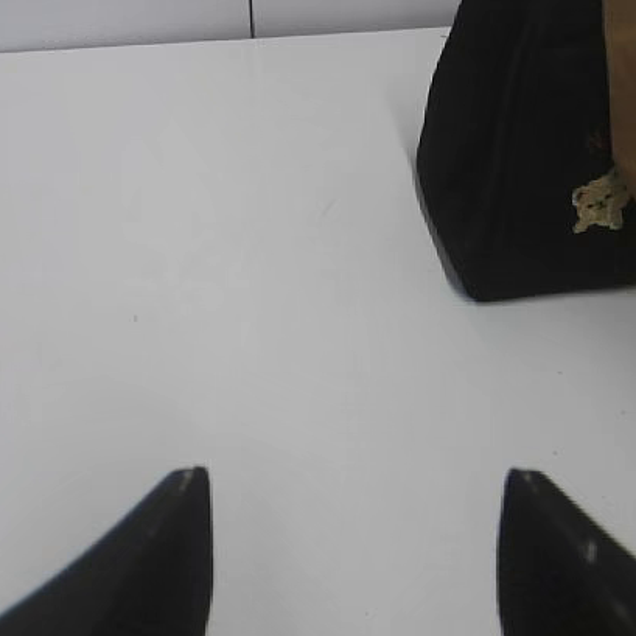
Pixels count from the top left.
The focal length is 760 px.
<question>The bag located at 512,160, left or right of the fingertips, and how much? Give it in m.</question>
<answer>right 0.084 m</answer>
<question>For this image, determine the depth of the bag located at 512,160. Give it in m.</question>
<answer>0.402 m</answer>
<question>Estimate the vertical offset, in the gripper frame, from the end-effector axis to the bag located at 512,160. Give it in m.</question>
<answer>up 0.012 m</answer>
